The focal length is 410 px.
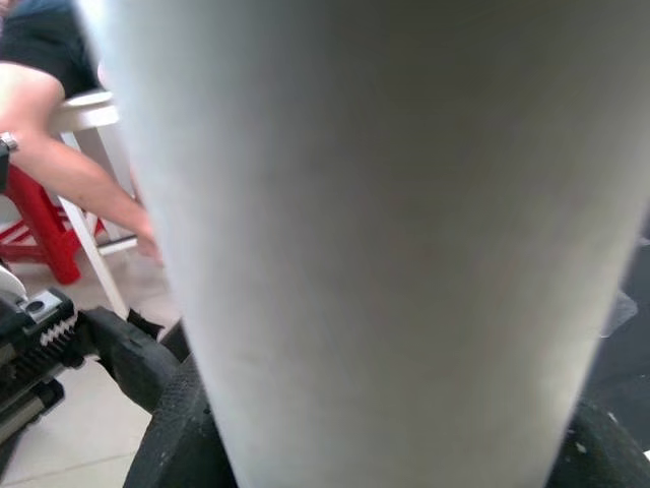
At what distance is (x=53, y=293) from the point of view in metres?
0.175

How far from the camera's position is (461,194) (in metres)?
0.045

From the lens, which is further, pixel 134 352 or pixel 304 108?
pixel 134 352

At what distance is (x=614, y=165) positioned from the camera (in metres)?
0.045

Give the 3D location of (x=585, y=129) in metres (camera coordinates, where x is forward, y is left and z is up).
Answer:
(0.043, -0.027, 0.012)

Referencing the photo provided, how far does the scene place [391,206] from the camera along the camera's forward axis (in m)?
0.046

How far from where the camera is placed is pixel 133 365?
0.148 meters

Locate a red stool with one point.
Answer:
(36, 233)

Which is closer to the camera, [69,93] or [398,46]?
[398,46]

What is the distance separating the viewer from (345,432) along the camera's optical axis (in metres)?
0.059

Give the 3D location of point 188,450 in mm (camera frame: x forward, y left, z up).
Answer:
(60, 21, -31)

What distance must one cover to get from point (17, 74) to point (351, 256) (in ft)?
3.413

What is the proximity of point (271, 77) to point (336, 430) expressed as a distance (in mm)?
48

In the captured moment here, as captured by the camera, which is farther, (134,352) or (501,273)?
(134,352)

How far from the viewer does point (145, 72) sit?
4.4cm

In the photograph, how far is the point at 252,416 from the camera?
6.1 cm

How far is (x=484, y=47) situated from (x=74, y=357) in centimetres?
18.6
